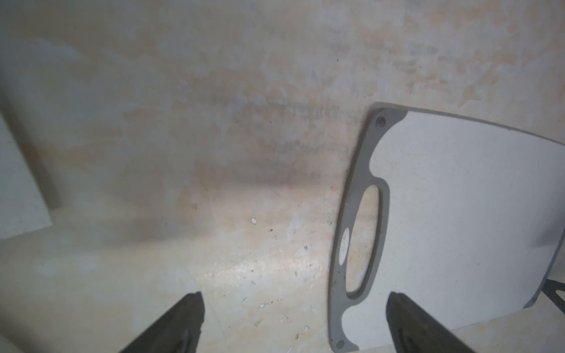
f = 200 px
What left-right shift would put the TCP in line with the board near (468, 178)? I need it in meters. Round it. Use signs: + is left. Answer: -0.17
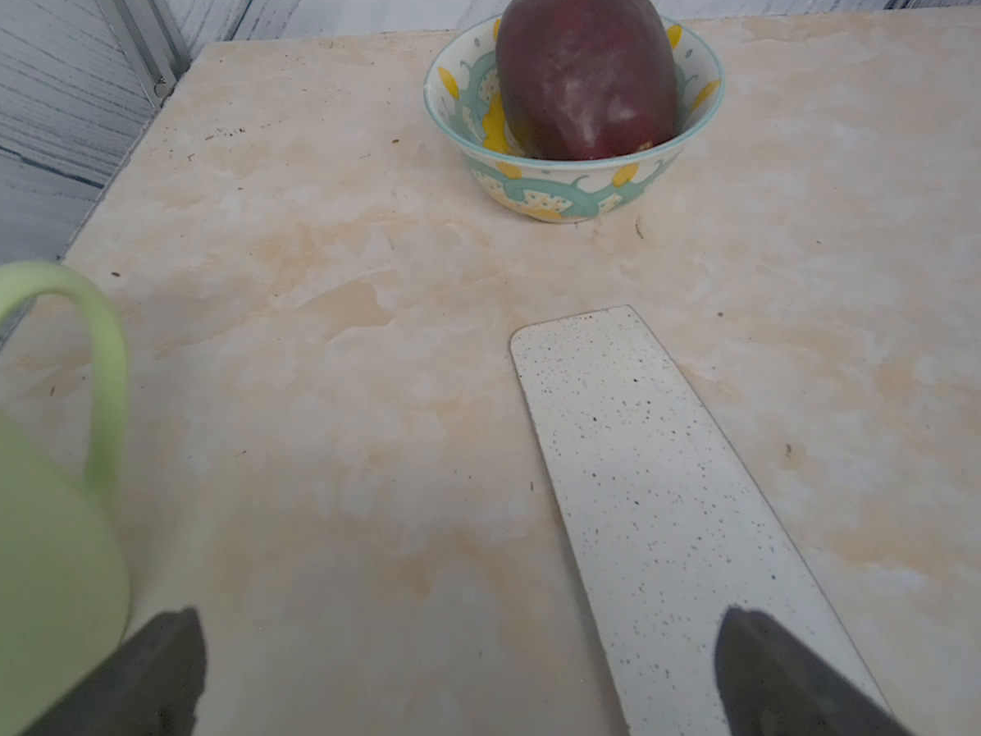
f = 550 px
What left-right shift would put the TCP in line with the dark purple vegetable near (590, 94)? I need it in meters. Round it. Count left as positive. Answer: -0.06
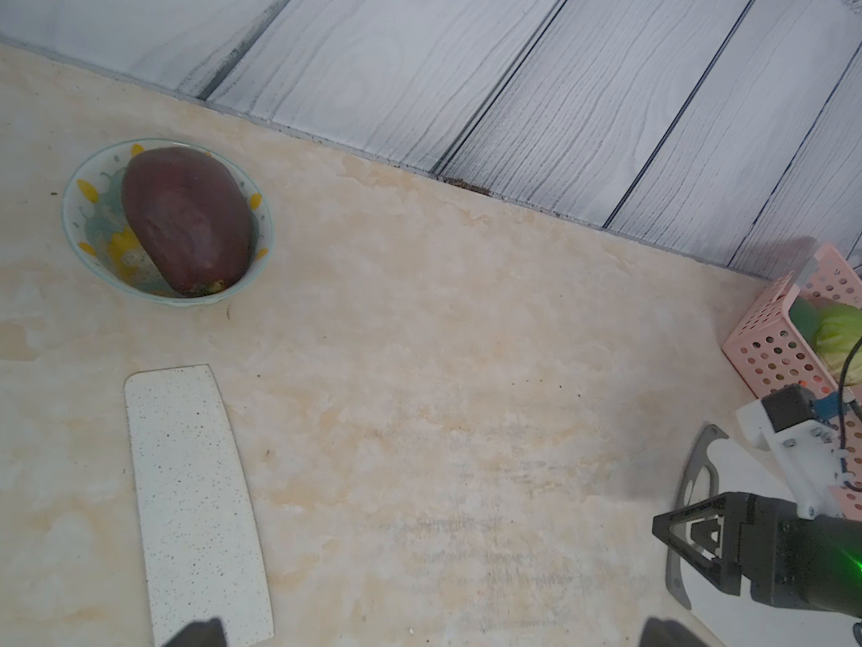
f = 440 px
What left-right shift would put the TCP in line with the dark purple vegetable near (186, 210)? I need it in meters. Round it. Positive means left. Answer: +0.14
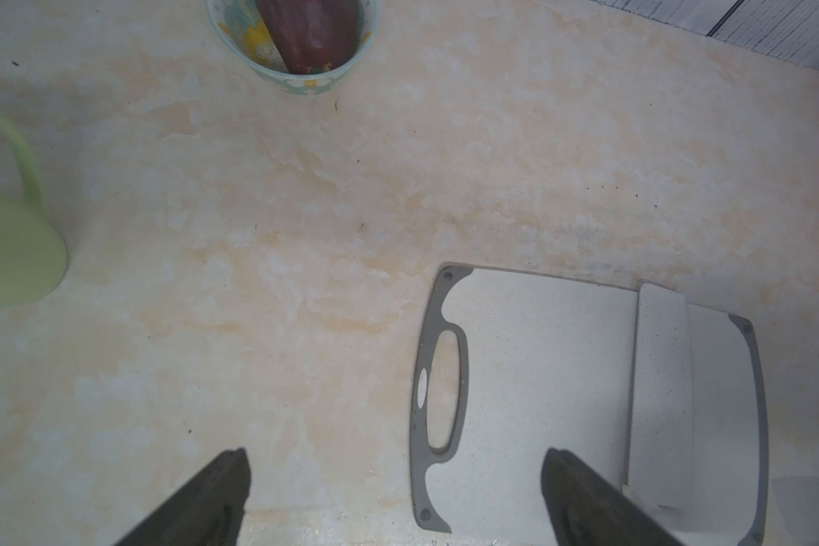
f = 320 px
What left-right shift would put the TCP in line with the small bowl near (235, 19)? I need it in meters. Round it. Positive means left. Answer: +0.11
